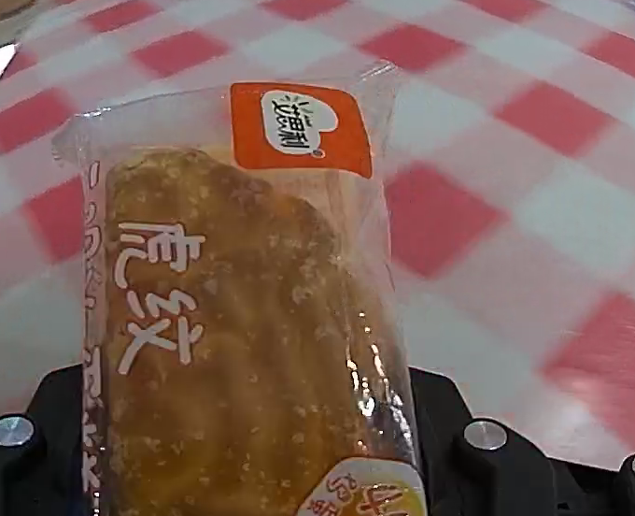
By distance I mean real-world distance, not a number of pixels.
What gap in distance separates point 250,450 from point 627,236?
21.8 cm

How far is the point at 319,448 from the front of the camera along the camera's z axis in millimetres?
78

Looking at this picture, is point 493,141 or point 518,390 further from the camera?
point 493,141

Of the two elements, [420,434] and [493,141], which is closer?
[420,434]

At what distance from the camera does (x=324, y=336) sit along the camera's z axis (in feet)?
0.285

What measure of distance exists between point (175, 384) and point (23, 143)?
0.292m

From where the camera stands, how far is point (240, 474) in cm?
7.6

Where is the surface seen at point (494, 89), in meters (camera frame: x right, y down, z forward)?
(0.106, -0.096, 0.318)

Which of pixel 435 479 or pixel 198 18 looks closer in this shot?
pixel 435 479

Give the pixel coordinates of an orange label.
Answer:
(275,148)

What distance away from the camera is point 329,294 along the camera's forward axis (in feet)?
0.297

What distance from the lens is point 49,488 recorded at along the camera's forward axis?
0.071 metres

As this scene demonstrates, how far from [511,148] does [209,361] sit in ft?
0.783

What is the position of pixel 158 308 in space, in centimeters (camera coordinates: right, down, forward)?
(-2.4, 0.8, 8.5)

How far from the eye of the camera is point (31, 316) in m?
0.220

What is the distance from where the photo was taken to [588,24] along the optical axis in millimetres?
377

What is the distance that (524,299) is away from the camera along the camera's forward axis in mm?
215
